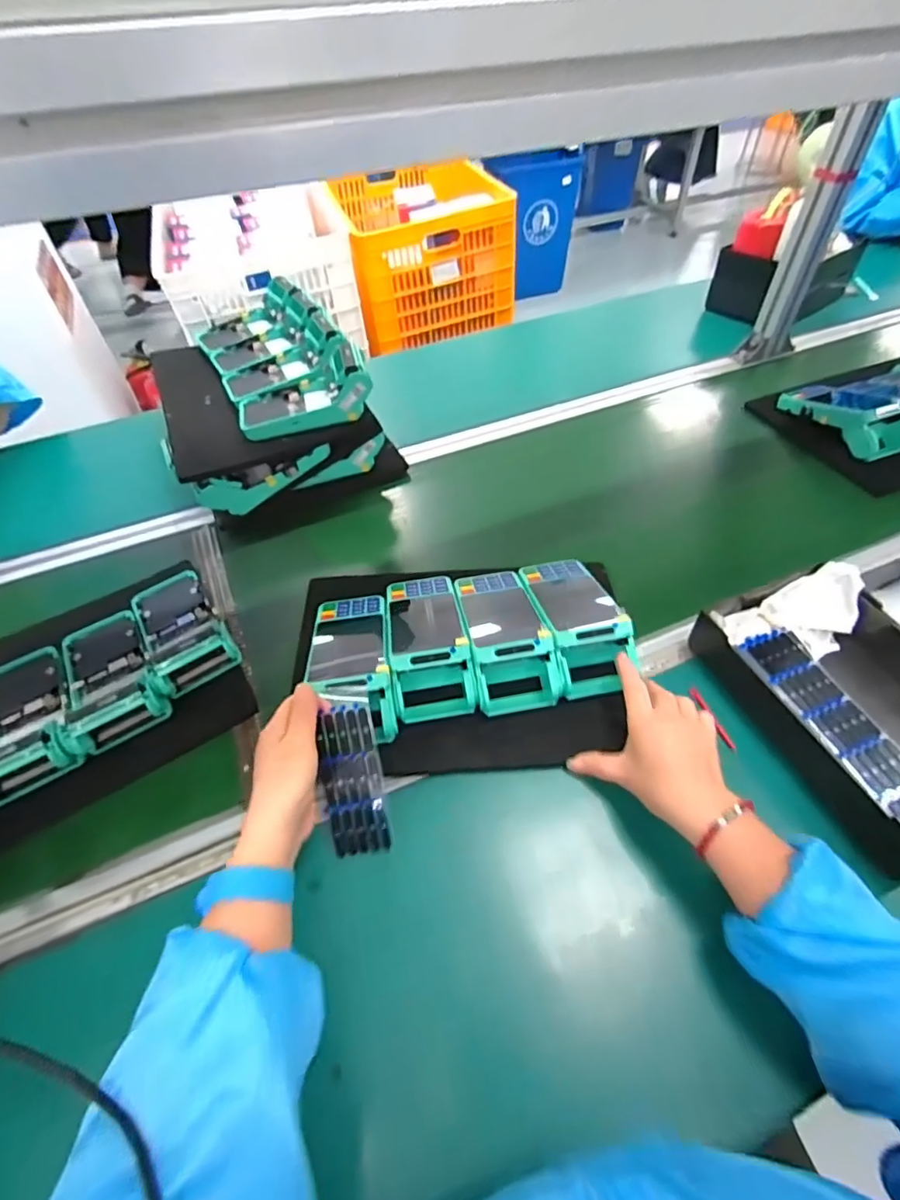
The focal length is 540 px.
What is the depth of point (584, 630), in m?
0.525
